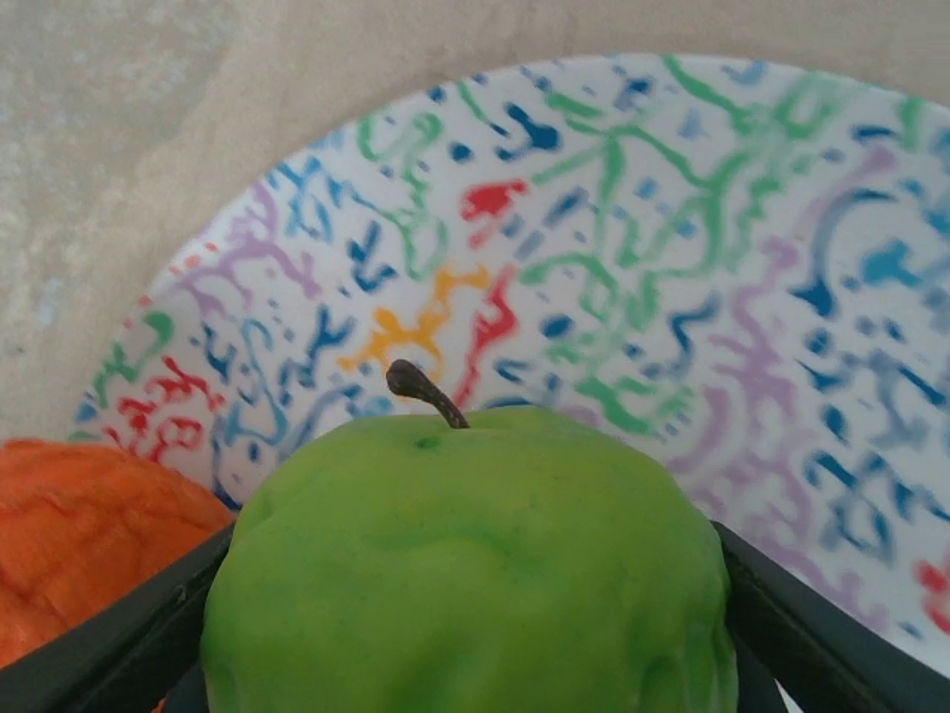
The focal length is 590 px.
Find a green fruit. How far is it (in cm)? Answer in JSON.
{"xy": [512, 563], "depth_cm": 6.3}
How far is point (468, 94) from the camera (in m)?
0.118
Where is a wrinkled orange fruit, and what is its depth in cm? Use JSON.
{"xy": [97, 519], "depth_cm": 9.6}
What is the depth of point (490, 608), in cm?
6.0
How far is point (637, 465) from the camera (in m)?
0.077
